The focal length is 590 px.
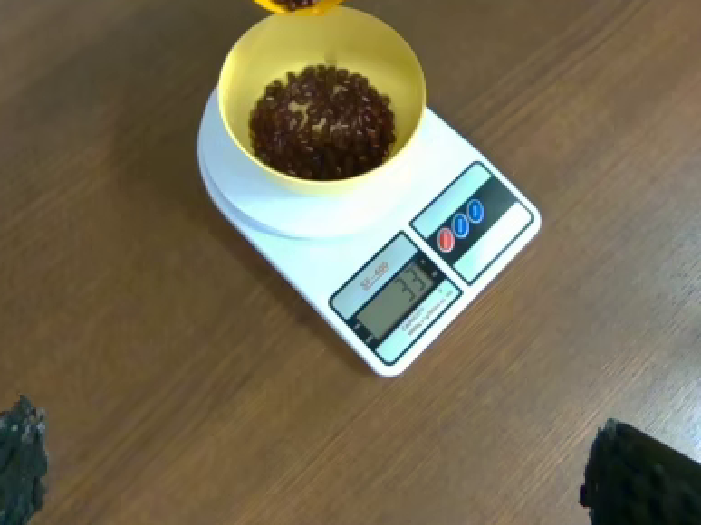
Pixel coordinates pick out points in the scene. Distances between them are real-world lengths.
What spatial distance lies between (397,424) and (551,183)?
200 millimetres

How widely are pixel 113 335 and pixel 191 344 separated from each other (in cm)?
5.1

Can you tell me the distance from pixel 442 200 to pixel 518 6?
0.647 ft

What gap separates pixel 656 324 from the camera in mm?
394

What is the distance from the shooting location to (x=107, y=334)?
0.373m

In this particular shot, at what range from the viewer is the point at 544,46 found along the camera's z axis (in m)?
0.457

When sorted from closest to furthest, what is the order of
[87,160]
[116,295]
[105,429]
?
[105,429] < [116,295] < [87,160]

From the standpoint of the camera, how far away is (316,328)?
38.1 cm

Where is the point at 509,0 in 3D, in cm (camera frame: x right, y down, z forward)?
(12.8, -21.0, 46.9)

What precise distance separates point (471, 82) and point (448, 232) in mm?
134

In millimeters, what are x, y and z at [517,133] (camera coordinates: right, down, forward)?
(121, -95, 432)

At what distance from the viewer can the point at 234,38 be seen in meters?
0.445

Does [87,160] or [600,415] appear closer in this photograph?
[600,415]

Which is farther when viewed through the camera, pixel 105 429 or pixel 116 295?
pixel 116 295

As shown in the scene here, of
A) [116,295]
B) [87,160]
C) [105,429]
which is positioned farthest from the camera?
[87,160]

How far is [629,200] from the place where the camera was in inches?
16.54

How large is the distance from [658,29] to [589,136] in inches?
4.71

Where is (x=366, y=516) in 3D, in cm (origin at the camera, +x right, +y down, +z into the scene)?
(0.9, 14.9, 35.0)

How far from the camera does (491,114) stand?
1.429 feet

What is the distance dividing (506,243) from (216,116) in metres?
0.206

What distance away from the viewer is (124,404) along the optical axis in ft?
1.183

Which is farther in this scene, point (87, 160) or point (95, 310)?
point (87, 160)

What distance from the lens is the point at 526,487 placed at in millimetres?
359
